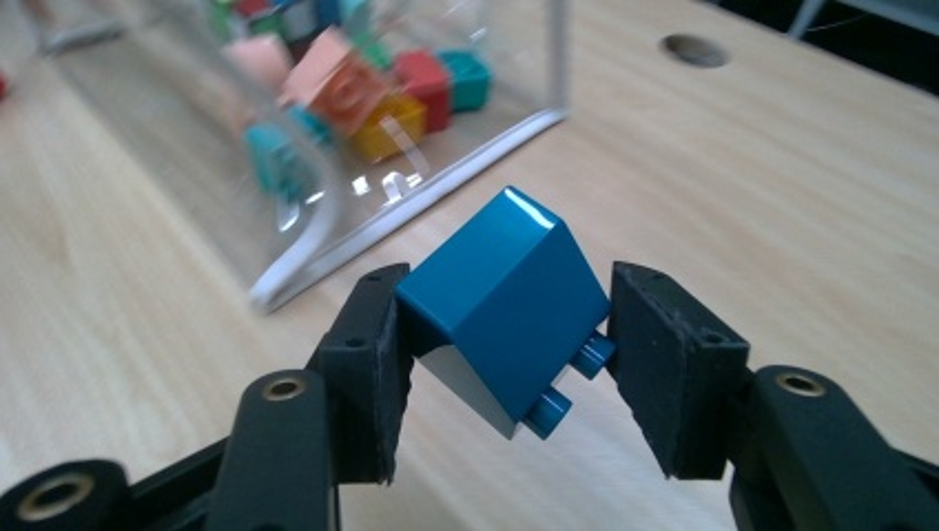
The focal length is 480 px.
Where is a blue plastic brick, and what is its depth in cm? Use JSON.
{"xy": [503, 297], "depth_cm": 8.3}
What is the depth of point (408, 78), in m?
0.24
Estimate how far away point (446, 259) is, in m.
0.09
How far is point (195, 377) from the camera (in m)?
0.17
